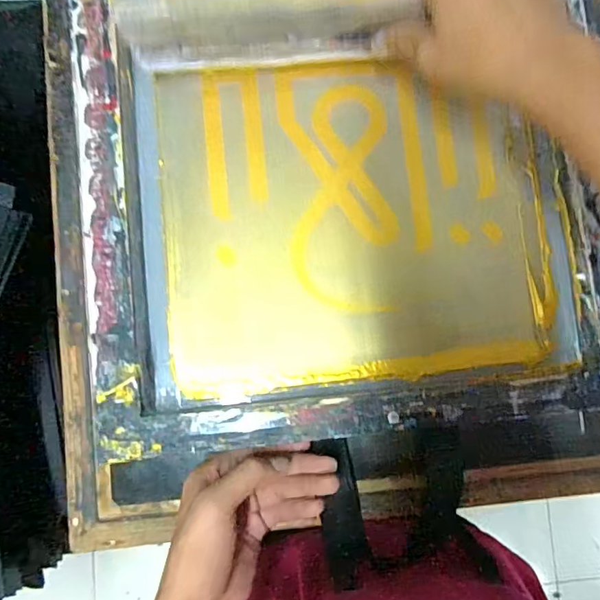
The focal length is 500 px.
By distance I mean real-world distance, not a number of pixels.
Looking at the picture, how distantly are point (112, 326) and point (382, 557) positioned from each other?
0.285 metres

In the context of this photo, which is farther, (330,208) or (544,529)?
(544,529)

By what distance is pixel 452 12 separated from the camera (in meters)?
0.304

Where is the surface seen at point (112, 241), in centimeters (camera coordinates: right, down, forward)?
(-13.7, -4.2, 37.9)

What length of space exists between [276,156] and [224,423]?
220mm

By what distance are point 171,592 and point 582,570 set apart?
57.12 inches

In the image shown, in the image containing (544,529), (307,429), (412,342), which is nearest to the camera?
(307,429)

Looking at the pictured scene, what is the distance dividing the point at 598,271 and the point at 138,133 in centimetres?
38.6

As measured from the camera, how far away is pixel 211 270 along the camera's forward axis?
1.339 ft

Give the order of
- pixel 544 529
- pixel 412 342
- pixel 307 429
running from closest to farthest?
pixel 307 429 → pixel 412 342 → pixel 544 529

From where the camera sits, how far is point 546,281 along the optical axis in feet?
1.324

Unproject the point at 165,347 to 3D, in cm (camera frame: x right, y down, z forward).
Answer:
(-10.6, 3.9, 40.0)

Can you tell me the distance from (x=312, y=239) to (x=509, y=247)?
0.166 metres

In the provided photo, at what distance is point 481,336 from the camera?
1.303 feet

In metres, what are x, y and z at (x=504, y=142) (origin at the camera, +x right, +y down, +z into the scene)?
(0.176, -0.134, 0.423)

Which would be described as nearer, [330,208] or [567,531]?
[330,208]

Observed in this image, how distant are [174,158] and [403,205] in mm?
193

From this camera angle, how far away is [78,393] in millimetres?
423

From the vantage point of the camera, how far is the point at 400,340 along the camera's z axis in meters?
0.399

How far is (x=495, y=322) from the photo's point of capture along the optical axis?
0.400m

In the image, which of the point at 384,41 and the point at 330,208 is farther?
the point at 330,208

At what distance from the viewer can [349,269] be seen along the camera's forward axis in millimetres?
410

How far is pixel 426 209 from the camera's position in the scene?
415mm
